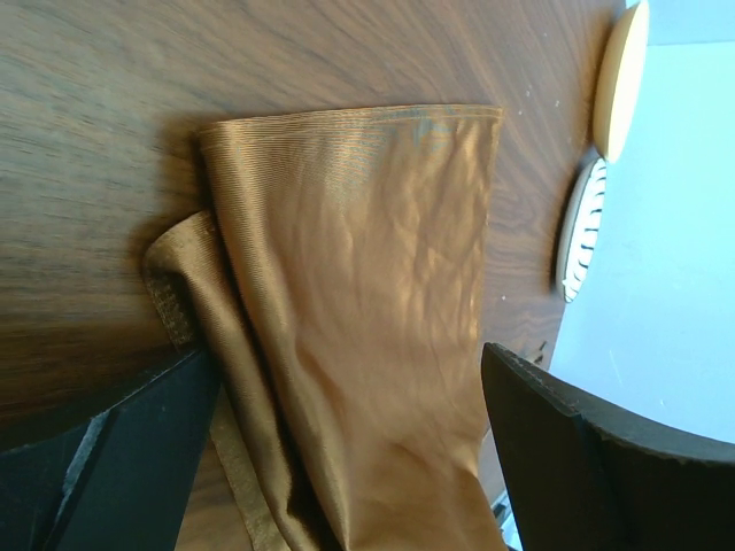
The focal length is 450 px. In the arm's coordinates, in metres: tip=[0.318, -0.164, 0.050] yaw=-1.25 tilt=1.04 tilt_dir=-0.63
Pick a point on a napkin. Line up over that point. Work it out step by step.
Napkin: pixel (368, 287)
Where the gripper would land: (289, 331)
Offset right in the image ≈ 0.063 m
Offset up in the image ≈ -0.002 m
Image right, in the arm's axes = (cos(yaw), sin(yaw)) = (cos(-1.25), sin(-1.25)) = (0.315, -0.949)
Image up, in the arm's axes = (-sin(yaw), cos(yaw)) = (0.949, 0.315)
Move = offset right × image right + offset up × image up = 0.063 × (0.315, -0.949) + (-0.002) × (0.949, 0.315) = (0.018, -0.060) m
Target = tip + move = (0.318, -0.164) + (0.018, -0.060) = (0.336, -0.224) m
Length of the move = √(0.018² + (-0.060)²) = 0.063 m
Lined up to begin with (within 0.02 m)? 0.063 ≥ 0.02, so no
